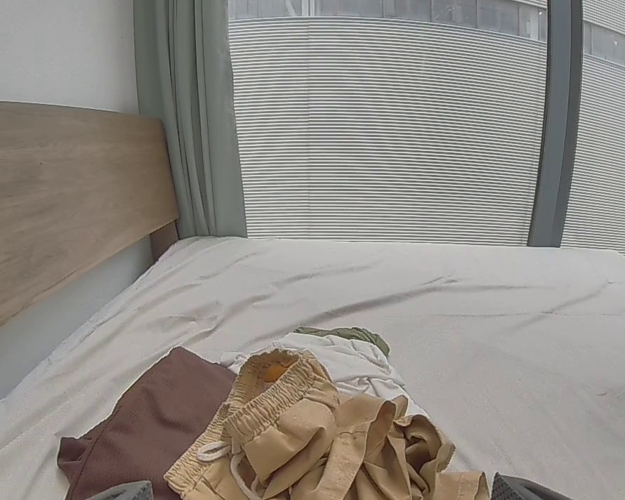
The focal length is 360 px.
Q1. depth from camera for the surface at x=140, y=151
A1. Estimated at 43.9 in.

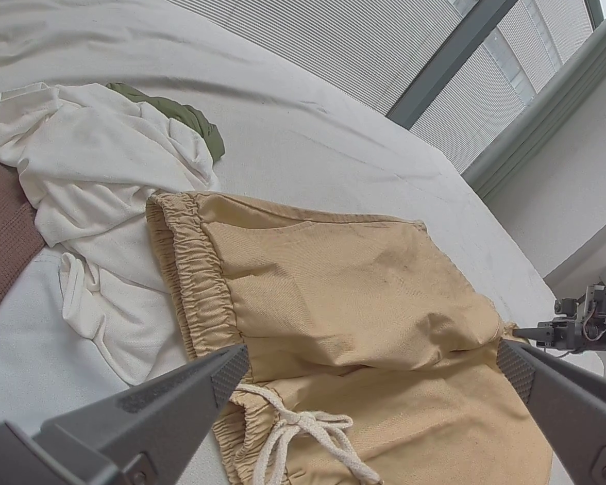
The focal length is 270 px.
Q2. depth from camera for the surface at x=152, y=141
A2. Estimated at 8.8 in.

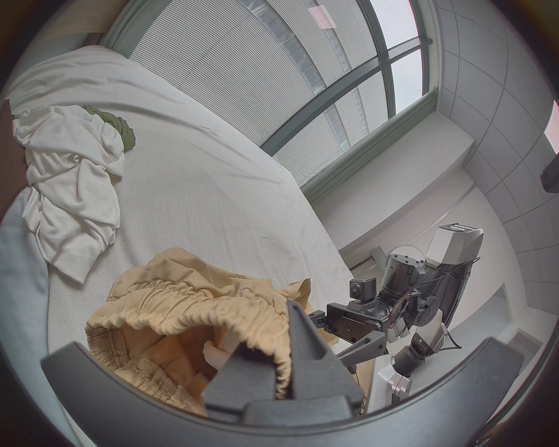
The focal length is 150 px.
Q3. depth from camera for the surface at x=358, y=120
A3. Estimated at 53.6 in.

